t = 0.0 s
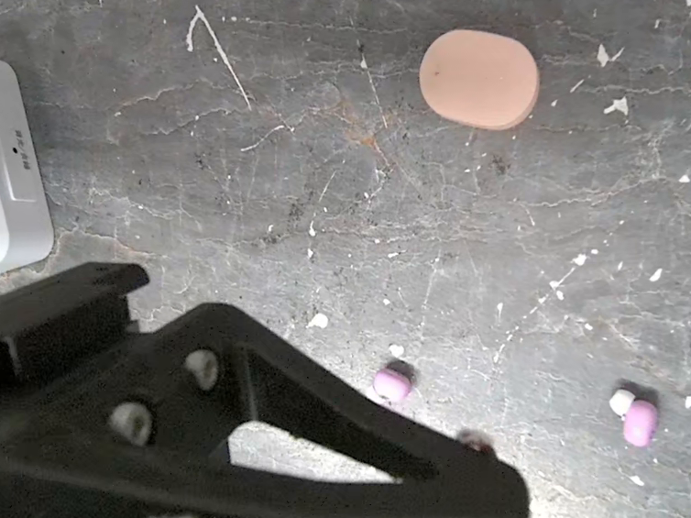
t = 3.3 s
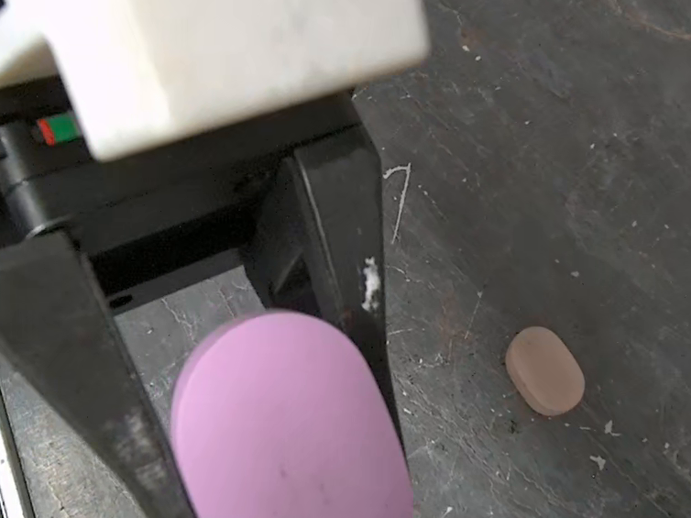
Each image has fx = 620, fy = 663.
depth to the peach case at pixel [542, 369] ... 423 millimeters
